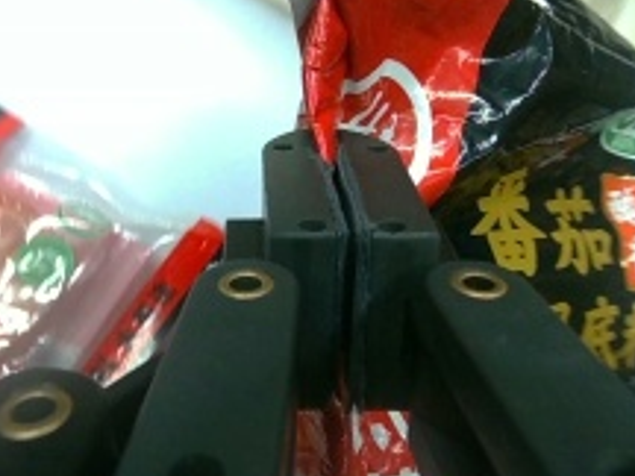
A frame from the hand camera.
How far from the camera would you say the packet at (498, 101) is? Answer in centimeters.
About 13 centimeters from the camera.

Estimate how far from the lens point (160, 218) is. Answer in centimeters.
That's 22 centimeters.

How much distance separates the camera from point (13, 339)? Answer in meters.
Roughly 0.18 meters.

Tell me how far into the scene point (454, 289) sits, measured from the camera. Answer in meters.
Roughly 0.08 meters.

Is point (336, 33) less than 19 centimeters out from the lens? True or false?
true

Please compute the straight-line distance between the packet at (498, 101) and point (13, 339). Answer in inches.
That's roughly 6 inches.

